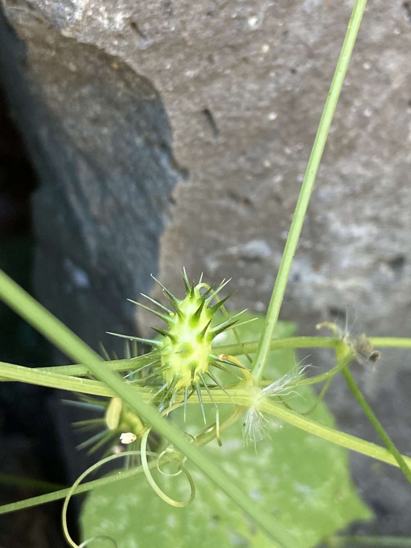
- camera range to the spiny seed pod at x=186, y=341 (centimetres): 15
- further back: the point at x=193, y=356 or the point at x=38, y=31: point at x=38, y=31
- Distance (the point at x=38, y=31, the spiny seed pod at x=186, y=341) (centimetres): 10
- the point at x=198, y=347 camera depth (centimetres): 15
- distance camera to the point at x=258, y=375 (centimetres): 16
